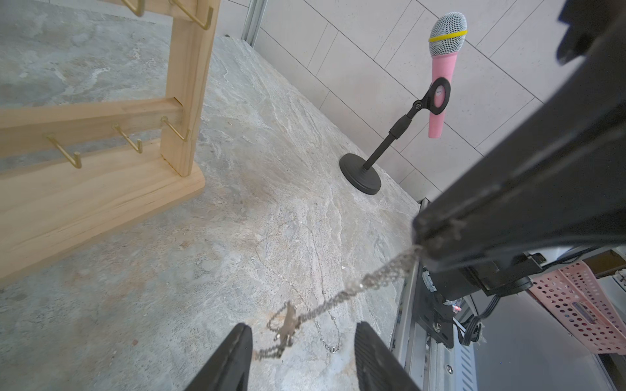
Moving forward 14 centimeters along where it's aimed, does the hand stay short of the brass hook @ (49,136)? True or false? False.
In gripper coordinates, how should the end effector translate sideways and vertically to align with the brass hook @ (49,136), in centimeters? Left: 17 centimeters and up: 6 centimeters.
